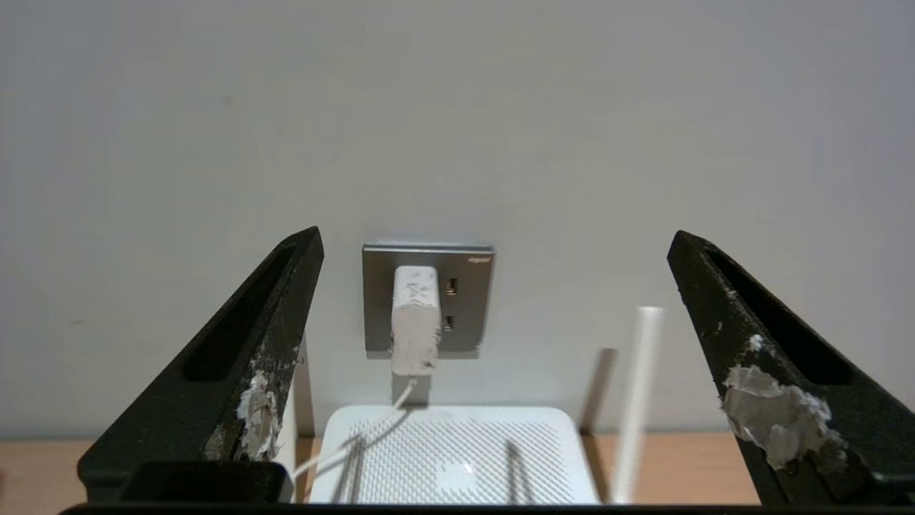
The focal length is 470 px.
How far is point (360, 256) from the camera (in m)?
0.318
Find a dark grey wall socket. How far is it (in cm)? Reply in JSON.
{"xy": [462, 263], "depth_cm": 32.3}
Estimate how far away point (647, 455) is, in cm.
42.6
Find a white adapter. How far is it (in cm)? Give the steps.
Location: (414, 306)
Opposite edges: (416, 266), (416, 375)
Span in the image = 375 - 266 = 109 px
Real span ≈ 7.3 cm
Distance from the camera = focal length * real span / span in the image = 470 * 7.3 / 109 = 31.5 cm
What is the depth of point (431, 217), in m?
0.311
